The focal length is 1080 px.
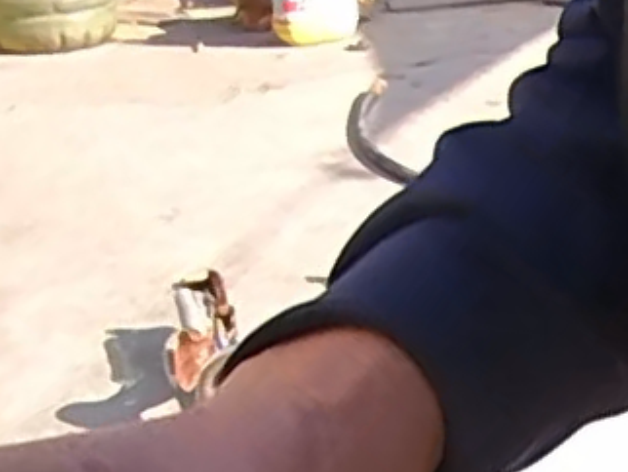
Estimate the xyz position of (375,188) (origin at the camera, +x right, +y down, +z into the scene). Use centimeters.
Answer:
(6.9, -5.4, 121.8)

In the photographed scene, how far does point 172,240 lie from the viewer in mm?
1114

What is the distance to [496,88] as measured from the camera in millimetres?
1506

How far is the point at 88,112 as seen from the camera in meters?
1.461

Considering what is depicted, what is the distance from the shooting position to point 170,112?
147.6cm

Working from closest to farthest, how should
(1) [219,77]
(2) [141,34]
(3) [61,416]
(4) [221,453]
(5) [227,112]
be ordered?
(4) [221,453] → (3) [61,416] → (5) [227,112] → (1) [219,77] → (2) [141,34]

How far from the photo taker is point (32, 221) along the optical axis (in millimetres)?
1146

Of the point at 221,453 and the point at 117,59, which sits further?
the point at 117,59

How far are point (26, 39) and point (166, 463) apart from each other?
1632 mm

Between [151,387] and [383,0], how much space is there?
48.30 inches

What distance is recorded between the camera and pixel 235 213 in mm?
1157

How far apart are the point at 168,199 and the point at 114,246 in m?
0.110

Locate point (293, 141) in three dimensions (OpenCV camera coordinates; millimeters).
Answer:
(-24, -116, 1339)

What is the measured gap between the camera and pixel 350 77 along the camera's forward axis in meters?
1.595

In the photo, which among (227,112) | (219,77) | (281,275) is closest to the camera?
(281,275)

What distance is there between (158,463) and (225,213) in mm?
973

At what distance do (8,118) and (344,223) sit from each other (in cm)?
53.7

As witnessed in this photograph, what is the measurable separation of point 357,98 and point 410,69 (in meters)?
0.165

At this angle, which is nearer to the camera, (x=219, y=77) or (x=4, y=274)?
(x=4, y=274)

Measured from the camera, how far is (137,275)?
1049 millimetres

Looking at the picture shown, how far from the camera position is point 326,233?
3.708 feet

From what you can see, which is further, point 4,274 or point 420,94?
point 420,94

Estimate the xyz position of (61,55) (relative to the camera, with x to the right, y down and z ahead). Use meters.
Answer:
(-0.386, -0.283, 1.740)
